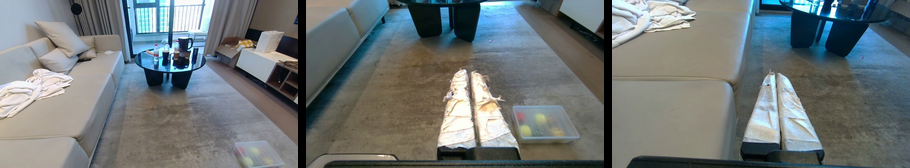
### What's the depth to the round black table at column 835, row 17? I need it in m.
1.03 meters

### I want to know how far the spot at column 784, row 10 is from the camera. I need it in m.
2.52 meters

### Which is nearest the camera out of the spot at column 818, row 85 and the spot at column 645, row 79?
the spot at column 645, row 79

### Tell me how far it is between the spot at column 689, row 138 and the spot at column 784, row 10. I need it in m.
2.64 meters

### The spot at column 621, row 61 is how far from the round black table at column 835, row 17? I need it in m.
1.20 meters

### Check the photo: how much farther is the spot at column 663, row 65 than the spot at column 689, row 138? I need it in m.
0.21 meters

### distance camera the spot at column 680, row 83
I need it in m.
0.49 meters

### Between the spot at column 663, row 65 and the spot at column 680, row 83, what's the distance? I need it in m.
0.14 meters

